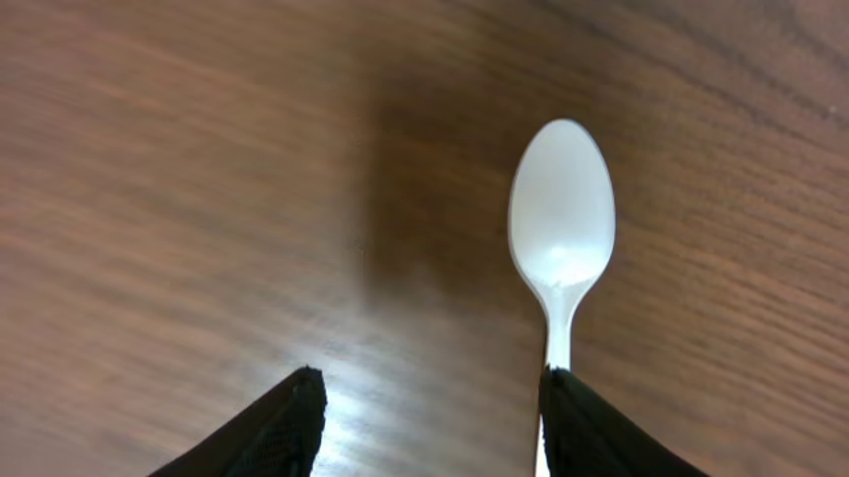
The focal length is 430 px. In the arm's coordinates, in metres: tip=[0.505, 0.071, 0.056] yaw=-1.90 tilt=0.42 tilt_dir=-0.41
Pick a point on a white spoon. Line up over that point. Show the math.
White spoon: at (561, 196)
Where the gripper would land: (417, 325)
Gap right in the image ≈ 0.049 m
Gap up in the image ≈ 0.047 m
Image right, in the arm's axes = (cos(yaw), sin(yaw)) = (cos(-1.90), sin(-1.90)) = (-0.323, -0.946)
Image up, in the arm's axes = (-sin(yaw), cos(yaw)) = (0.946, -0.323)
Move = gap right · image right + gap up · image up = 0.049 · (-0.323, -0.946) + 0.047 · (0.946, -0.323) = (0.029, -0.062) m
Goal = tip + move = (0.505, 0.071) + (0.029, -0.062) = (0.534, 0.009) m
Length of the move = √(0.029² + (-0.062)²) = 0.068 m
Lined up before the move (within 0.02 m)? 0.068 ≥ 0.02, so no
